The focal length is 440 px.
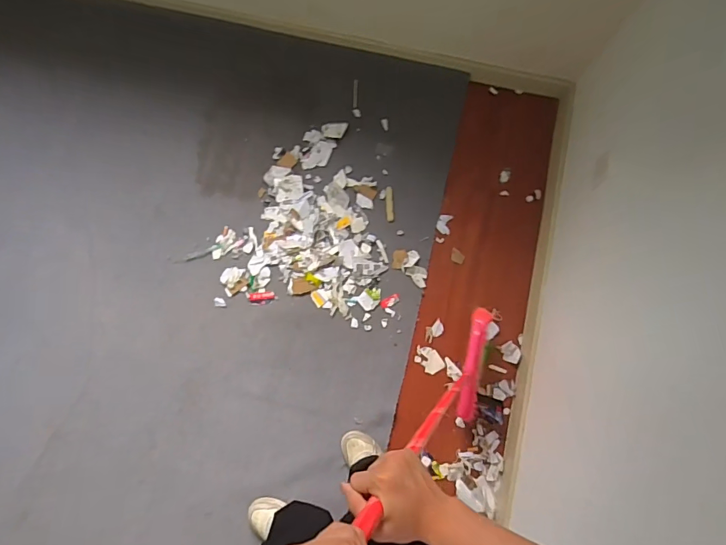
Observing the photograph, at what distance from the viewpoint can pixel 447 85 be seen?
4.835 feet

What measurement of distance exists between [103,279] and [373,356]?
906mm

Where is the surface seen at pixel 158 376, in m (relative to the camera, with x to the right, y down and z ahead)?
(-0.639, 0.324, 1.365)

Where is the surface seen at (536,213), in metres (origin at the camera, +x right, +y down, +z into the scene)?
(0.564, -0.191, 1.423)

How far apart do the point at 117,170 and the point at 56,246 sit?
0.31 m

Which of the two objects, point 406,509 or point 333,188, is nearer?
point 406,509

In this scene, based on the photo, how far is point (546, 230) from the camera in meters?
1.40

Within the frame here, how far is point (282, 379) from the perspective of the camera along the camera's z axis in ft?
4.52

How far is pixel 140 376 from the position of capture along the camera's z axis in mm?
1366

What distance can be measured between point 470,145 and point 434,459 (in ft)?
3.31

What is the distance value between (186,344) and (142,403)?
0.704 feet

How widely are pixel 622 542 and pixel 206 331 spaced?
4.111ft

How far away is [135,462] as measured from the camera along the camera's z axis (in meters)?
1.31

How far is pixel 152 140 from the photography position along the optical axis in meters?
1.52

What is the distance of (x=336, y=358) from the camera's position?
138.0 centimetres

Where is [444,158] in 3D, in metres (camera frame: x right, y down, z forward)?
(0.268, -0.375, 1.444)

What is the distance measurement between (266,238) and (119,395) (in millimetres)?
664

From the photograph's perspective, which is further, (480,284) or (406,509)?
(480,284)

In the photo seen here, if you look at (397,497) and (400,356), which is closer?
(397,497)

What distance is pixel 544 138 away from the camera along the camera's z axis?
1455 millimetres

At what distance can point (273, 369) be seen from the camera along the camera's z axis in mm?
1382
